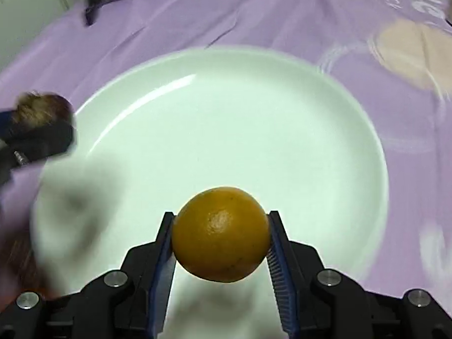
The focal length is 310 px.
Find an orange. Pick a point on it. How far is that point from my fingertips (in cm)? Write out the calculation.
Where the fingertips would meet: pixel (226, 228), depth: about 12.9 cm
Orange: pixel (221, 230), depth: about 9.6 cm
Forward = object depth - fingertip depth = 9.6 - 12.9 = -3.3 cm
Right of the fingertips: about -0.2 cm
Down from the fingertips: about -0.9 cm
Distance = sqrt(forward^2 + right^2 + down^2) = sqrt((-3.3)^2 + (-0.2)^2 + (-0.9)^2) = 3.4 cm
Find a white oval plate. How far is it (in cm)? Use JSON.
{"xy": [254, 120], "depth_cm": 25.7}
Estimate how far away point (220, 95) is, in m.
0.28
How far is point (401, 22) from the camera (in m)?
0.36
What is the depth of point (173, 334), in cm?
14.8
